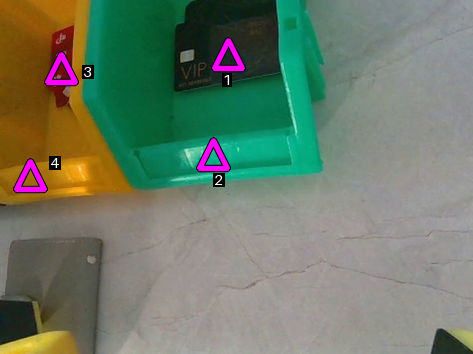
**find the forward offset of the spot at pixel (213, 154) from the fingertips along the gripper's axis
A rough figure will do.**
144 millimetres

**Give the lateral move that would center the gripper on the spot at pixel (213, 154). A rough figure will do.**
22 millimetres left

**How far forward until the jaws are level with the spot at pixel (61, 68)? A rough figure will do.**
273 millimetres

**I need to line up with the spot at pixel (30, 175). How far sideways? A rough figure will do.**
152 millimetres left

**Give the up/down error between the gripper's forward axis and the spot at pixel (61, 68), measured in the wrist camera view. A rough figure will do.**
27 millimetres up

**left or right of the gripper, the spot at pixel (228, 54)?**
left

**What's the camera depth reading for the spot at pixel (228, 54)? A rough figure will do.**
274 millimetres

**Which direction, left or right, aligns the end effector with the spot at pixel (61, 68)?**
left

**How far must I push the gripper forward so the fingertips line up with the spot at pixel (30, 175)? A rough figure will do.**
183 millimetres

